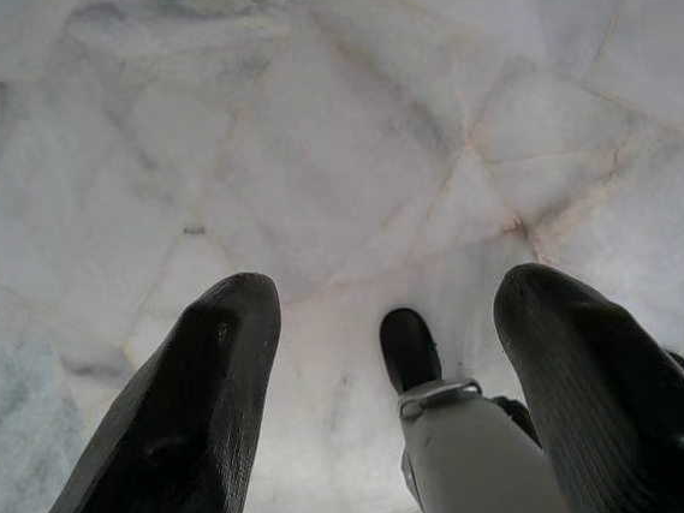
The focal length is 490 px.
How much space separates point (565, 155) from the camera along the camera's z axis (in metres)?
0.673

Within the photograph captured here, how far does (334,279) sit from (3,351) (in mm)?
527

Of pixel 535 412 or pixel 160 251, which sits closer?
pixel 535 412

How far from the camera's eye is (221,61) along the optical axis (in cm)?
73.1

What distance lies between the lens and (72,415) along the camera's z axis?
2.430ft

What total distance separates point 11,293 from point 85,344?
0.147m

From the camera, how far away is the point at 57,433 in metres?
0.743

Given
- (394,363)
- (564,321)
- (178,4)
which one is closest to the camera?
(564,321)

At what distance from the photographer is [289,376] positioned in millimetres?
694

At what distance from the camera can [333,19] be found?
71.6 cm

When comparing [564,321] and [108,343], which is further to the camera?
[108,343]

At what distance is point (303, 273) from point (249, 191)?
143mm

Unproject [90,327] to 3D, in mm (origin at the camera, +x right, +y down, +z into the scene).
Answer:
(-376, 107, 742)

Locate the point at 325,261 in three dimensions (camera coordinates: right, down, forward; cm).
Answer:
(-2.3, 0.8, 69.6)

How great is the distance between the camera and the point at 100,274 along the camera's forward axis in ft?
2.436

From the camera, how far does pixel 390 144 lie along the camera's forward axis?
0.695 meters

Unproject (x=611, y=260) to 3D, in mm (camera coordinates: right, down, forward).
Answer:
(369, 5, 660)

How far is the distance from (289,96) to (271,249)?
0.735 feet

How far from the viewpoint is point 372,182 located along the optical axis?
69.5cm

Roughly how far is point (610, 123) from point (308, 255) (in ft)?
1.512

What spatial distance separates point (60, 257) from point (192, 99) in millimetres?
314

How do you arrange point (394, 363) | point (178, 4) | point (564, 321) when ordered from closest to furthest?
point (564, 321) → point (394, 363) → point (178, 4)
